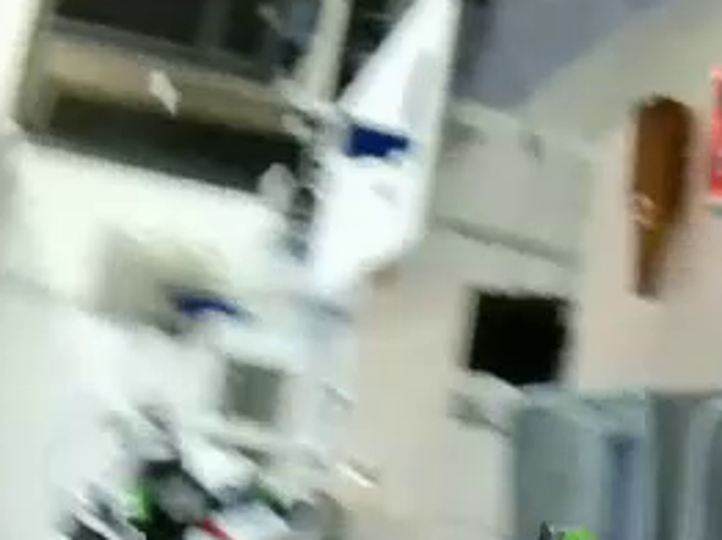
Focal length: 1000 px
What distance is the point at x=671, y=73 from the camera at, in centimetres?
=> Roughly 274.9 centimetres.
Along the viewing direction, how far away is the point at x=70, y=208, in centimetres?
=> Roughly 543.7 centimetres.
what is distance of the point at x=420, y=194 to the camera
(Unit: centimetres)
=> Roughly 200.2 centimetres.
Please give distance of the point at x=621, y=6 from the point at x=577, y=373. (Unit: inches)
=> Roughly 92.4 inches.
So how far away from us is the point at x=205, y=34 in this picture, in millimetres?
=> Roughly 5327 millimetres.
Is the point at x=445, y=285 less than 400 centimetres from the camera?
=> Yes.
